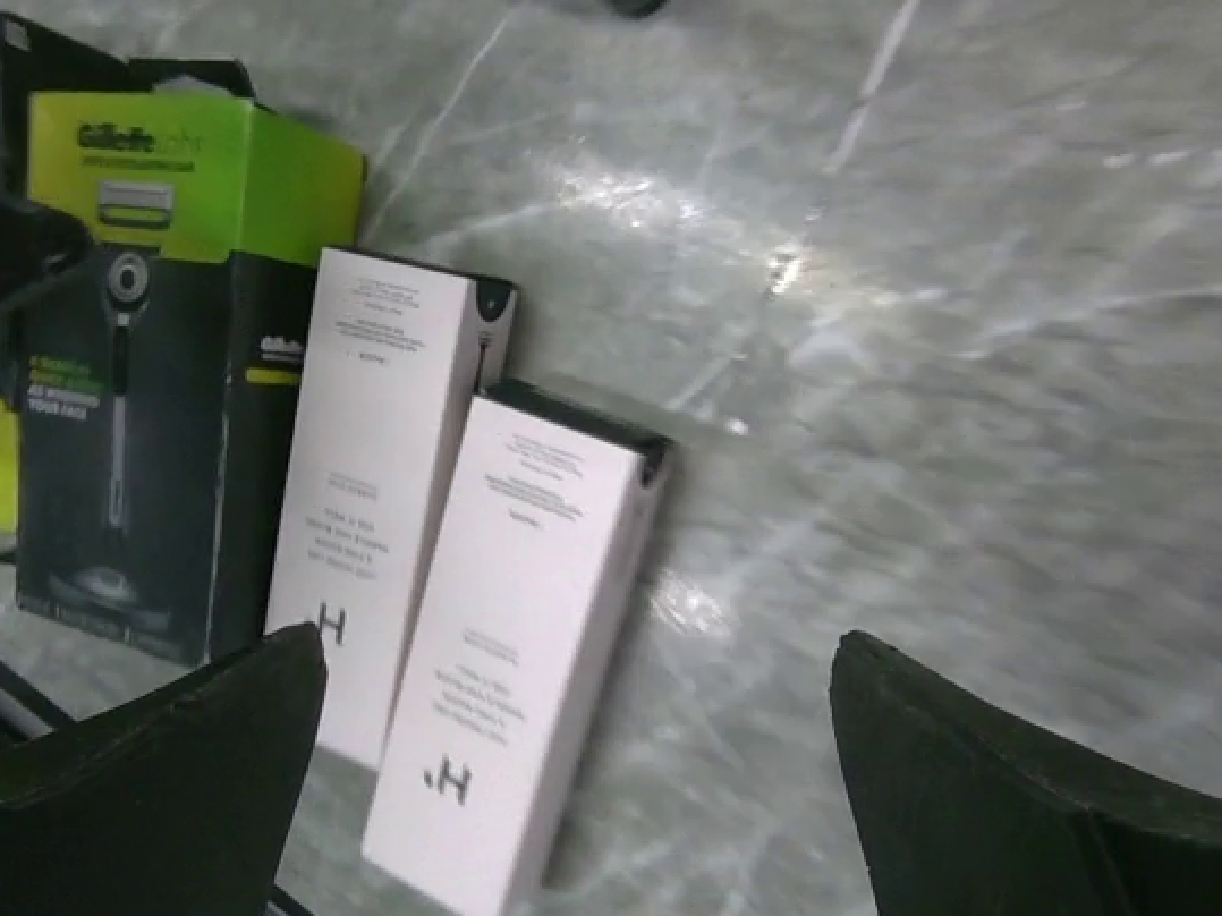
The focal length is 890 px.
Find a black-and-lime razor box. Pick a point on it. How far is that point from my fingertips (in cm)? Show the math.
Where the fingertips would meet: at (570, 650), depth ≈ 14.9 cm
Black-and-lime razor box: at (164, 357), depth ≈ 28.8 cm
Ahead = object depth − fingertip depth = 28.8 − 14.9 = 13.9 cm
Right of the fingertips ≈ -13.7 cm
Down from the fingertips ≈ -7.8 cm
Straight-line distance = √(ahead² + right² + down²) = √(13.9² + (-13.7)² + (-7.8)²) = 21.0 cm
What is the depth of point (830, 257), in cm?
25.8
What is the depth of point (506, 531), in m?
0.27
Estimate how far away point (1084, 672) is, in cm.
24.5
